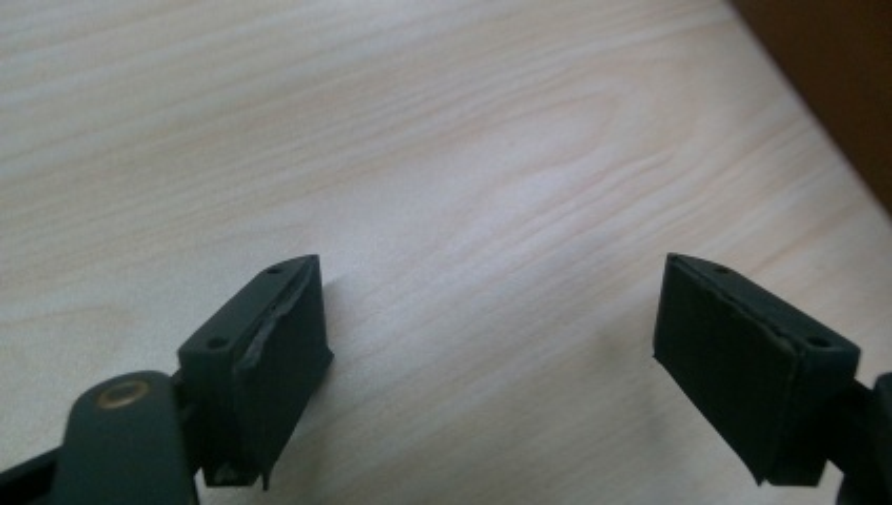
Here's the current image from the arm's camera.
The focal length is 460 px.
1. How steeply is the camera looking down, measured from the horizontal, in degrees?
Approximately 72 deg.
